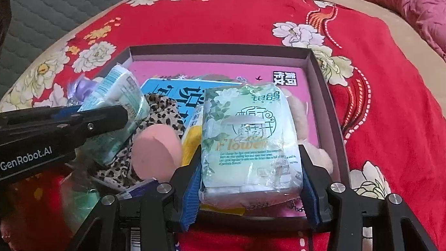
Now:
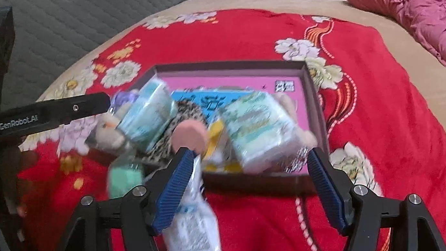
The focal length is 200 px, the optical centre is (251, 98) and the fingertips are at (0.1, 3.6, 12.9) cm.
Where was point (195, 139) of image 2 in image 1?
[161, 158]
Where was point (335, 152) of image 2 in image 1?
[352, 173]
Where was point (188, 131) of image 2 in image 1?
[151, 144]
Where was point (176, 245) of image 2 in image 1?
out of view
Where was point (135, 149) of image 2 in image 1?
[88, 160]
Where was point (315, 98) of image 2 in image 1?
[326, 96]
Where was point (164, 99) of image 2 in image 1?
[129, 93]
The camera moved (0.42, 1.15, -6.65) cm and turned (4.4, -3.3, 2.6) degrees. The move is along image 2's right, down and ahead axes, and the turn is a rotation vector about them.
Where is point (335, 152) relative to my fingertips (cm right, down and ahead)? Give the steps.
Same point in image 1: (352, 173)
Lens distortion: too large to triangulate
Depth ≈ 20.8 cm
Right of the camera ≈ 9.5 cm
Down from the camera ≈ 6.2 cm
Offset = (right, down, depth) − fingertips = (9.5, 6.2, 20.8) − (0.1, 3.6, 12.9) = (9.4, 2.6, 7.9) cm
Between the fingers? no
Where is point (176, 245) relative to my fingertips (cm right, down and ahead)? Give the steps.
Same point in image 1: out of view, so can't triangulate
Depth ≈ 12.0 cm
Right of the camera ≈ -6.0 cm
Down from the camera ≈ 11.8 cm
Offset = (right, down, depth) − fingertips = (-6.0, 11.8, 12.0) − (0.1, 3.6, 12.9) = (-6.1, 8.2, -0.9) cm
Between the fingers? no
